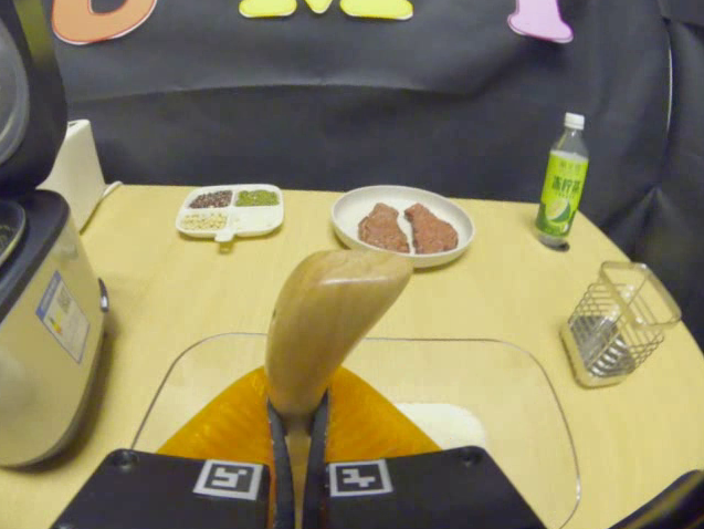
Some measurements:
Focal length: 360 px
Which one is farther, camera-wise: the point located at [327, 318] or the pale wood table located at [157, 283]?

pale wood table

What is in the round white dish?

Two reddish-brown pieces that look like steak are in the round white dish.

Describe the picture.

A gripper holds a wooden handle over a table with a plate of what looks like meat, a divided dish of beans or grains, a green-labelled bottle, a wire basket and a kitchen appliance.

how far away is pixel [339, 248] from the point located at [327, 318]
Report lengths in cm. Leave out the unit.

37.3

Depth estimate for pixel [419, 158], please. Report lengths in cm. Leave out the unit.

71.7

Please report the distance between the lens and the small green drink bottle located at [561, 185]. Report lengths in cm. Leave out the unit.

44.4

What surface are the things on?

They are on a light wood-coloured table with a black cloth behind it.

